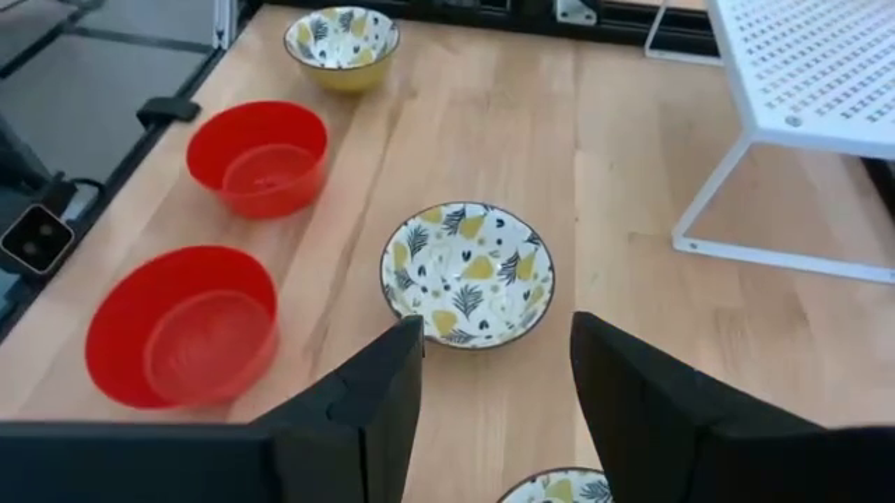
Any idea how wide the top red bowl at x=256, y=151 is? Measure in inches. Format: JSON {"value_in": 4.6}
